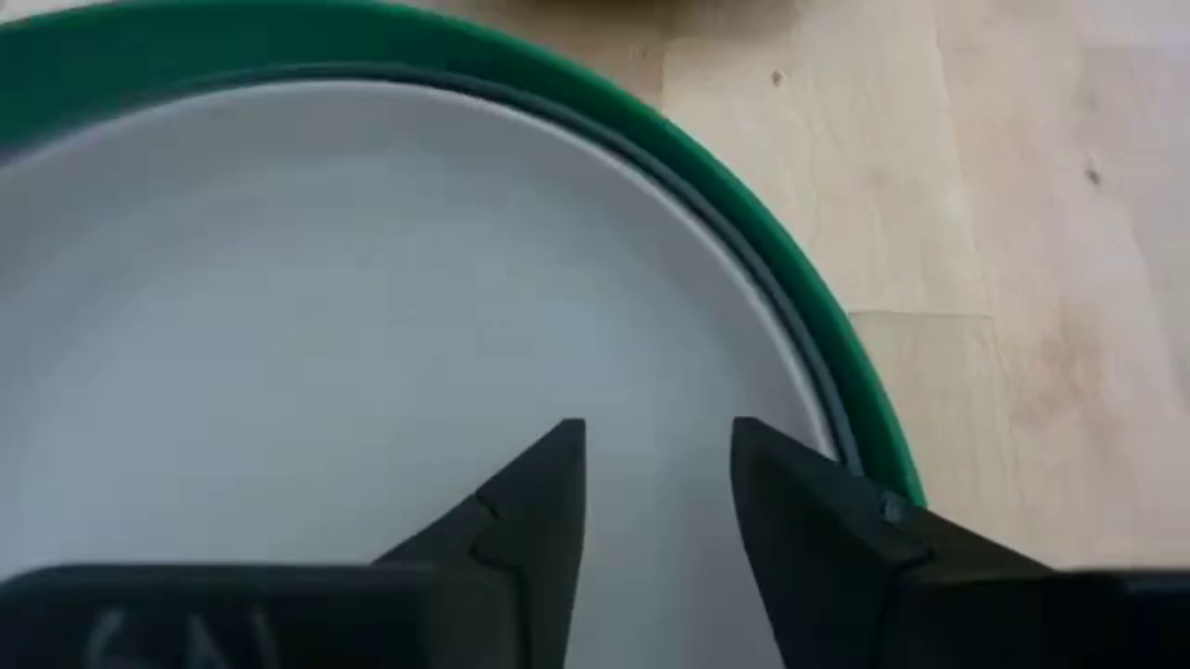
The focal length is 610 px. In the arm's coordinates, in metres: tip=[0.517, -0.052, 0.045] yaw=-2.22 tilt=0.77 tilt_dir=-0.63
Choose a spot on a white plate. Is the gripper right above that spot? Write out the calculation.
White plate: pixel (335, 296)
Spot straight below the gripper: (653, 457)
Gap right in the picture ≈ -0.070 m
Gap up in the picture ≈ 0.036 m
Picture right, in the arm's axes = (cos(yaw), sin(yaw)) = (cos(-2.22), sin(-2.22)) = (-0.605, -0.797)
Picture up, in the arm's axes = (-sin(yaw), cos(yaw)) = (0.797, -0.605)
Move = gap right × picture right + gap up × picture up = -0.070 × (-0.605, -0.797) + 0.036 × (0.797, -0.605) = (0.071, 0.034) m
Goal = tip + move = (0.517, -0.052) + (0.071, 0.034) = (0.588, -0.018) m
Distance to move = √(0.071² + 0.034²) = 0.079 m
Lined up (within 0.02 m)? 0.079 ≥ 0.02, so no
